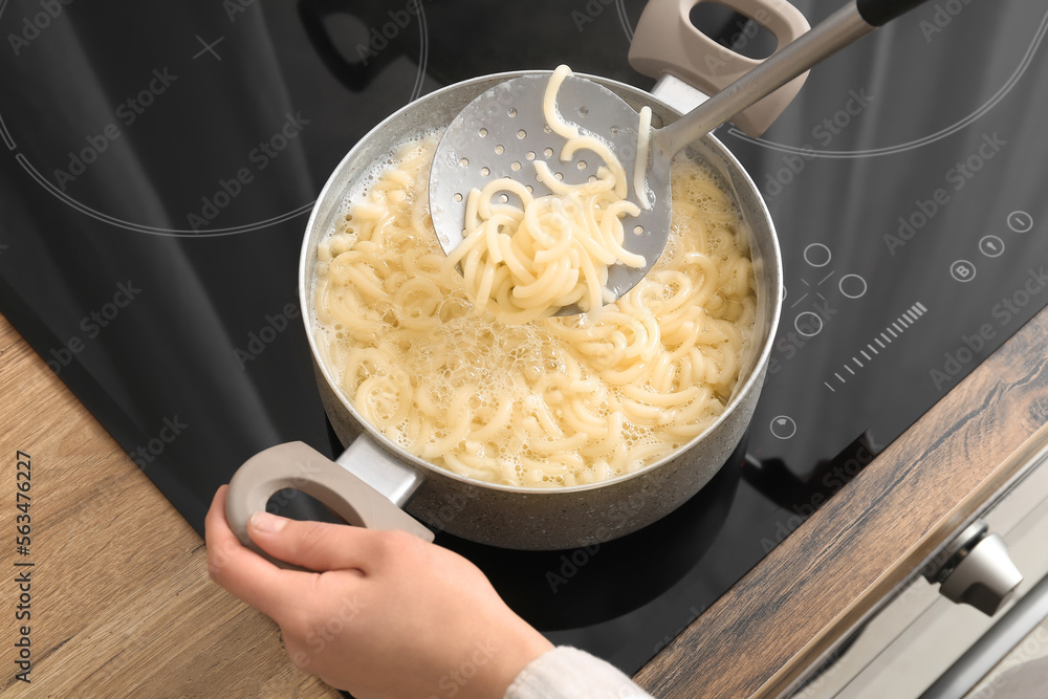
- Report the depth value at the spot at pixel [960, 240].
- 59.0cm.
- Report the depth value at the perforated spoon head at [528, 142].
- 54.4cm.
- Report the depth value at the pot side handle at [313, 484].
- 44.8cm.
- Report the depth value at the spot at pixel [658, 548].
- 53.0cm.
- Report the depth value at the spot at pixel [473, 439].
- 51.4cm.
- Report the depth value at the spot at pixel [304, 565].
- 44.6cm.
